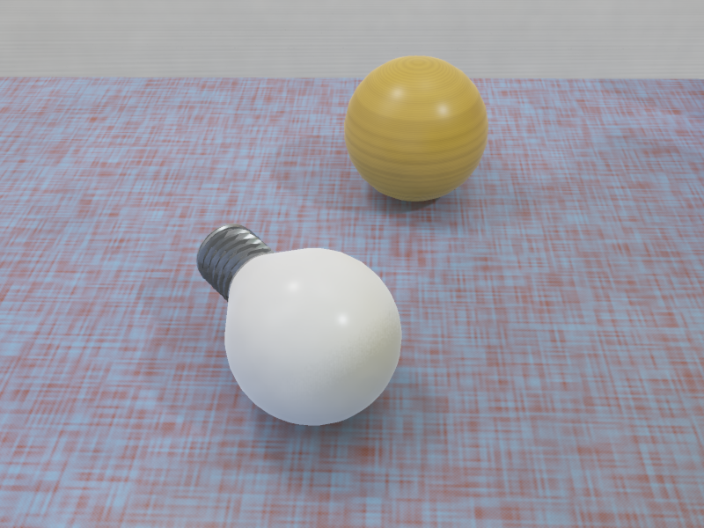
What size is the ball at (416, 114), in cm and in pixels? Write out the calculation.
True span ≈ 6.4 cm
Opposite edges: (416, 55), (416, 201)
Span in pixels = 201 - 55 = 146 px
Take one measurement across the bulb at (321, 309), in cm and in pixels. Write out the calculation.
True span ≈ 5.5 cm
Opposite edges: (225, 341), (386, 288)
Span in pixels = sqrt((386 - 225)^2 + (341 - 288)^2) = 169 px
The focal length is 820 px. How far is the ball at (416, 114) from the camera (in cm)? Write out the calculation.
Depth = focal length * true span / span in pixels = 820 * 6.4 / 146 = 35.9 cm
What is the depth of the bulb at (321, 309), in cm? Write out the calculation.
Depth = focal length * true span / span in pixels = 820 * 5.5 / 169 = 26.7 cm
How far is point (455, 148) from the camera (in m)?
0.355
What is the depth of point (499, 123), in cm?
45.5
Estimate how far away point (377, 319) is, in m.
0.258
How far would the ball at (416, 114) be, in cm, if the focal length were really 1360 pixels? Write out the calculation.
Depth = focal length * true span / span in pixels = 1360 * 6.4 / 146 = 59.6 cm
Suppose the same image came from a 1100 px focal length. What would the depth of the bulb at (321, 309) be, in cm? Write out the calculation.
Depth = focal length * true span / span in pixels = 1100 * 5.5 / 169 = 35.8 cm
